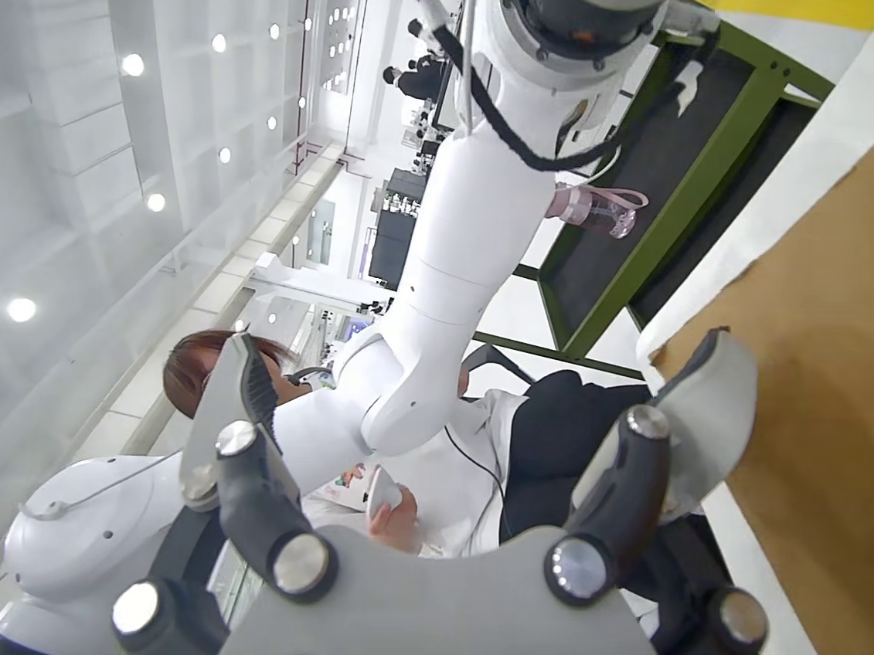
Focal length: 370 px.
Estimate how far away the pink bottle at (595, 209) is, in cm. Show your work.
Real span ≈ 8.6 cm
Edges: (590, 230), (602, 188)
Apparent span = √((602 - 590)² + (230 - 188)²) = 44 px
Distance from the camera = focal length × real span / apparent span = 370 × 8.6 / 44 = 72.3 cm
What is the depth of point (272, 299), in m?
5.522
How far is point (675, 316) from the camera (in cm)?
36.1
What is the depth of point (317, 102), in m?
6.375
